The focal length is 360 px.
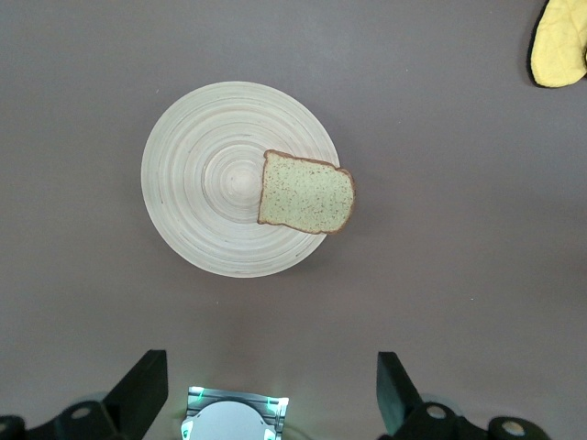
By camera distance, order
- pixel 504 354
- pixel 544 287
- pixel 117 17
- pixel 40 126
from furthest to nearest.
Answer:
1. pixel 504 354
2. pixel 544 287
3. pixel 40 126
4. pixel 117 17

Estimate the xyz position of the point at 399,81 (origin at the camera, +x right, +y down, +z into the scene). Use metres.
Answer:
(0.154, -0.214, 0.530)

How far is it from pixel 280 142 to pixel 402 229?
0.826ft

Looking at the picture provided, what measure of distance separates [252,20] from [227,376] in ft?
2.021

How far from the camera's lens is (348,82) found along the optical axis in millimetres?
530

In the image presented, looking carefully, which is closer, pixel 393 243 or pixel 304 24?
pixel 304 24

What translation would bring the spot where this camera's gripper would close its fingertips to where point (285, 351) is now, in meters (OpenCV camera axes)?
(-0.010, 0.179, 0.506)

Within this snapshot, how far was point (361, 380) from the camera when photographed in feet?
2.276

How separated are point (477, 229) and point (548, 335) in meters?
0.273

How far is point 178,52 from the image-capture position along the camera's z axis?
51.3 centimetres

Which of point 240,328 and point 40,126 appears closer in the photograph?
point 40,126

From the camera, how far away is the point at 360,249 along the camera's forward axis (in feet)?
2.008

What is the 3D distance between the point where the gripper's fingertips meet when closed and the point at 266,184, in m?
0.400

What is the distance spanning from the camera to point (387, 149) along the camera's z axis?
22.09 inches

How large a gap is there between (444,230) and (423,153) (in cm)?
13.9

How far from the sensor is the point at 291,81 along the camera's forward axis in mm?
529

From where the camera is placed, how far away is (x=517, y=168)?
0.573m

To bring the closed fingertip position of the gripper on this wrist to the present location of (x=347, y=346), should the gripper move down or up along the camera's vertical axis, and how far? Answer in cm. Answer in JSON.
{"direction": "down", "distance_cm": 17.0}

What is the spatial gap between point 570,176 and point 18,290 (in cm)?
95.9

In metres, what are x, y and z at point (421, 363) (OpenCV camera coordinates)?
(0.242, 0.270, 0.684)

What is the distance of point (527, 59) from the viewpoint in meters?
0.523

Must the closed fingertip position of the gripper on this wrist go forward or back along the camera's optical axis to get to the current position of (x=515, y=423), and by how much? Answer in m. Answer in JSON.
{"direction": "back", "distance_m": 0.068}

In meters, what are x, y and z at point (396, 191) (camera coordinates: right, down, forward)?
(0.164, -0.054, 0.582)

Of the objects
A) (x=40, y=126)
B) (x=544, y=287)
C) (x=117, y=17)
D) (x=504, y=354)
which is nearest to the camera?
(x=117, y=17)

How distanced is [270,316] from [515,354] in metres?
0.480

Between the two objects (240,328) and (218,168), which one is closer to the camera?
(218,168)

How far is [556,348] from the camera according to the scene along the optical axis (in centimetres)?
68.1
